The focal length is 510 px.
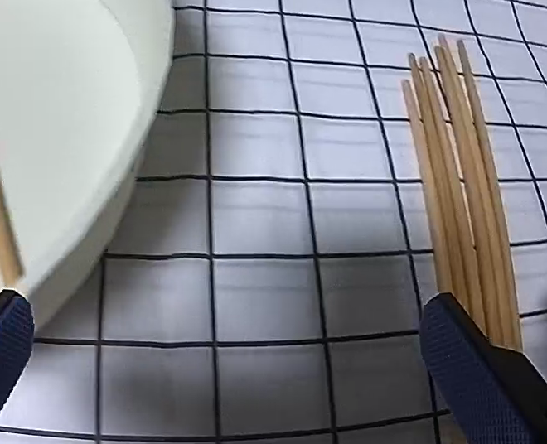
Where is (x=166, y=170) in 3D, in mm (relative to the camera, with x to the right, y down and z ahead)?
(-50, -24, 235)

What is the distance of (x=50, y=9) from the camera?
0.779 feet

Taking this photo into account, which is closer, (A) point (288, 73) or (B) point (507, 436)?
(B) point (507, 436)

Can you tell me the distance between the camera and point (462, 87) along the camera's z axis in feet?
0.956

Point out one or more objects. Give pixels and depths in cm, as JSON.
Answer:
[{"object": "checked cloth", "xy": [276, 132], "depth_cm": 25.6}]

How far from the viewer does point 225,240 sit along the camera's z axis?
0.226 meters

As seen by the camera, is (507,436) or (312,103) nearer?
(507,436)

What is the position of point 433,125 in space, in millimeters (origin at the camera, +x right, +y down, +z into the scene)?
(90, -52, 274)

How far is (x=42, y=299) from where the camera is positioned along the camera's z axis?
0.457 ft

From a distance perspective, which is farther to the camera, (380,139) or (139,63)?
(380,139)

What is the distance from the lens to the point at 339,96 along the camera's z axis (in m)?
0.276

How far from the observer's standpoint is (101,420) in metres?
0.181

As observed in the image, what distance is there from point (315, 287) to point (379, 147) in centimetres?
8.7

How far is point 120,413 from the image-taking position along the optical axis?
0.606ft

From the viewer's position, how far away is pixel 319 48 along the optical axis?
0.289 metres

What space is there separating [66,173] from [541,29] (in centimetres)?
35.6

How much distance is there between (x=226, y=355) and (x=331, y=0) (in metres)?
0.229

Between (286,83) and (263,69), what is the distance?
0.015m
